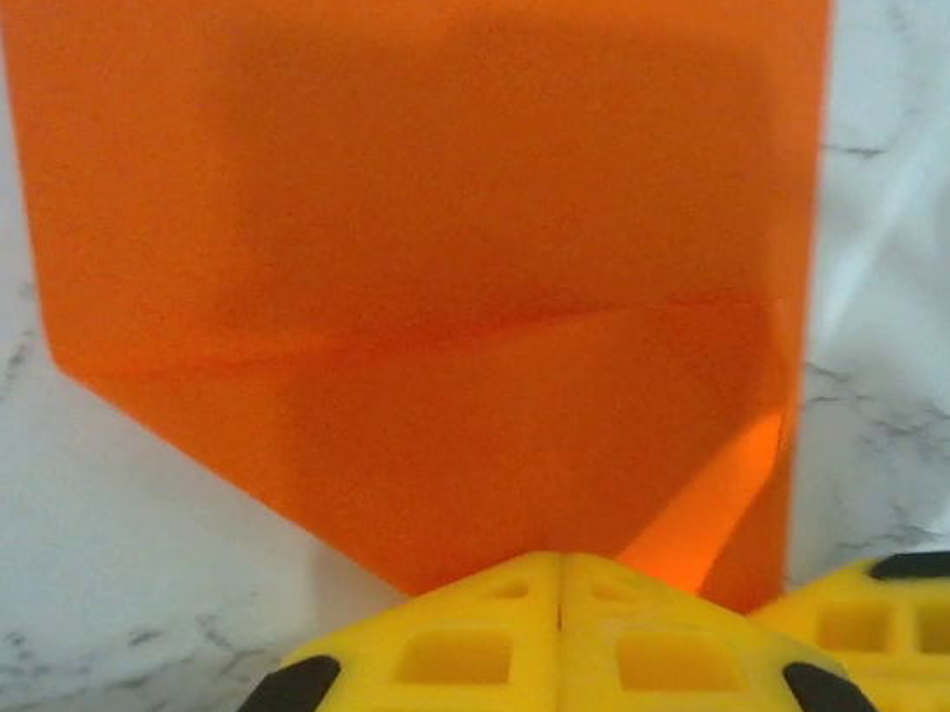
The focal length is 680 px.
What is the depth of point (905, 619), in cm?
9.5
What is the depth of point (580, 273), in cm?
8.9
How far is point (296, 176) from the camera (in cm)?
7.0
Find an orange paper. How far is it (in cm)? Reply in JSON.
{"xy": [435, 247], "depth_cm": 7.9}
